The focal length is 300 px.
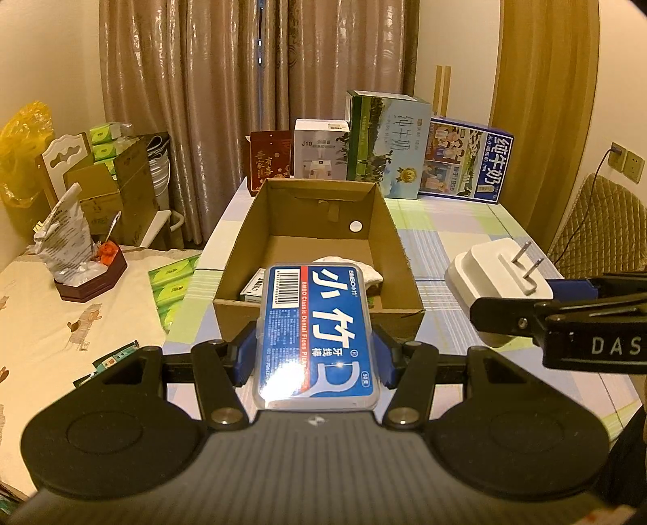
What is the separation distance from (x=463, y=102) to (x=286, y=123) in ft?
3.109

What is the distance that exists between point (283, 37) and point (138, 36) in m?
0.886

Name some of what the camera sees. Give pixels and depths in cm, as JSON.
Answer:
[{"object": "floss box", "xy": [318, 335], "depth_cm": 12.1}, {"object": "cardboard box", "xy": [398, 242], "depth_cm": 39.2}]

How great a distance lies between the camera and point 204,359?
8.7cm

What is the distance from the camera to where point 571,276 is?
830 millimetres

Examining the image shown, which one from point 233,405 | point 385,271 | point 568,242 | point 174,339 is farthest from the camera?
point 568,242

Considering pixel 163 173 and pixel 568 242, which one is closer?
pixel 568 242

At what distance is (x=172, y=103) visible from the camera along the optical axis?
1389mm

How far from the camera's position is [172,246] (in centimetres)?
159.5

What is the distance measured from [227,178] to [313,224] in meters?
1.320

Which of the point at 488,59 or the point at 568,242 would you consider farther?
the point at 568,242

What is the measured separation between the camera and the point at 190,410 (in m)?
0.305

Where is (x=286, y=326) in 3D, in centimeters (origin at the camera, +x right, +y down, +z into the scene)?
(-1.2, 2.9, 12.4)

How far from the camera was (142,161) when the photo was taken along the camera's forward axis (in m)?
1.194

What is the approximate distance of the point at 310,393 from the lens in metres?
0.103

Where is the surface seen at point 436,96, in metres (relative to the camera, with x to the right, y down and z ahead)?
(0.520, -0.691, 1.099)

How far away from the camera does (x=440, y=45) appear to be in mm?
1006

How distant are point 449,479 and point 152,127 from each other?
1.975 metres
